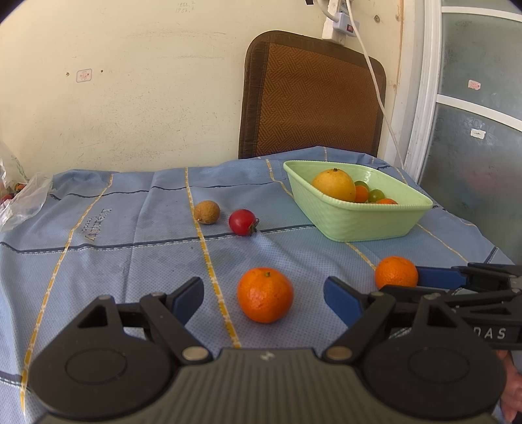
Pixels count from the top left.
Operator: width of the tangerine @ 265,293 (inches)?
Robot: 1.5 inches.
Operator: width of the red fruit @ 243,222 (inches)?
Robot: 1.1 inches.
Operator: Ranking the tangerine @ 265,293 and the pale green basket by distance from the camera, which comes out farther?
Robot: The pale green basket.
